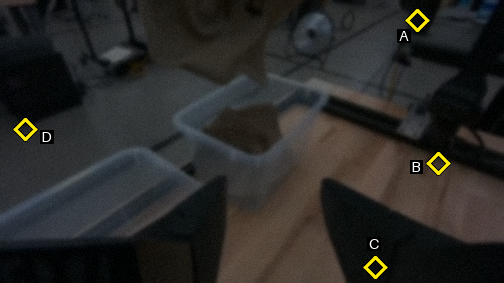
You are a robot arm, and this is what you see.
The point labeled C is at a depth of 6.8 centimetres.
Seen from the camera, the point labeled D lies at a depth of 204.6 centimetres.
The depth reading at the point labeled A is 75.0 centimetres.
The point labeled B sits 56.7 centimetres from the camera.
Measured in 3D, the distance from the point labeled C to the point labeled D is 274.0 centimetres.
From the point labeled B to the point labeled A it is 45.5 centimetres.
